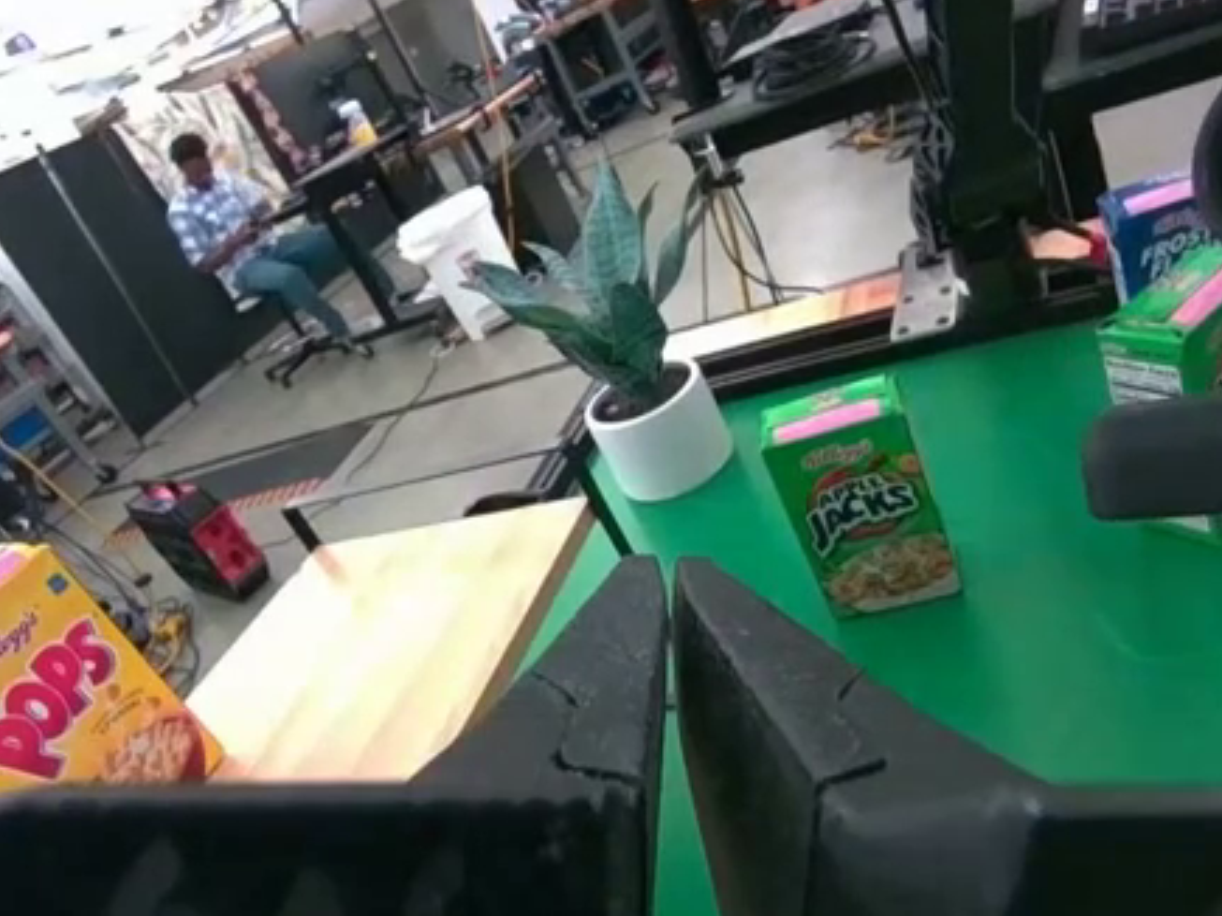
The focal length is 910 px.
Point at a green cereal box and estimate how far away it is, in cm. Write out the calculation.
Location: (841, 456)
Opposite edges: (792, 525), (925, 479)
Size in pixels = √((925 - 792)² + (525 - 479)²) = 141 px
True size ≈ 7.1 cm
Distance = focal length × true size / size in pixels = 910 × 7.1 / 141 = 45.8 cm
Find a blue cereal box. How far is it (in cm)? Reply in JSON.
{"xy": [1158, 231], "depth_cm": 50.2}
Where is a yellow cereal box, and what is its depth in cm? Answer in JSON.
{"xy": [4, 689], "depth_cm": 32.9}
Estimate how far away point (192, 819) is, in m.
0.04
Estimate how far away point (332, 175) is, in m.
4.47
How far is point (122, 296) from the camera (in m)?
5.49
